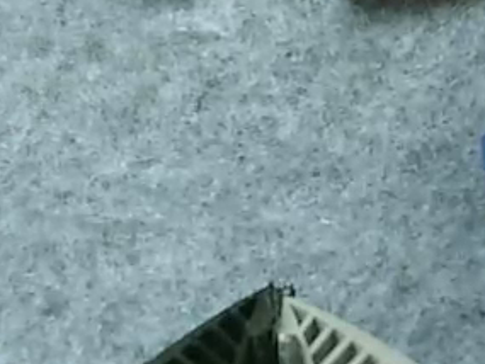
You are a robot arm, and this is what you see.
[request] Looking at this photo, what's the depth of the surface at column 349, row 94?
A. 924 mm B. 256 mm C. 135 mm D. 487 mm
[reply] C
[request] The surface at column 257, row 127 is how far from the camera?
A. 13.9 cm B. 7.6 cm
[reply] A
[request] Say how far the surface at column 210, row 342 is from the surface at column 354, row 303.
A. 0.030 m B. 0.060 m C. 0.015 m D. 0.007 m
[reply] A
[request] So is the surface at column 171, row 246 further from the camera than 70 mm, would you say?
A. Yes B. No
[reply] A
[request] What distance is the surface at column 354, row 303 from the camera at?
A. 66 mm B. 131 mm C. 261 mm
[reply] B
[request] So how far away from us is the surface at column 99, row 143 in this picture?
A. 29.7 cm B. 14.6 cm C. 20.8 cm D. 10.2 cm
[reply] B
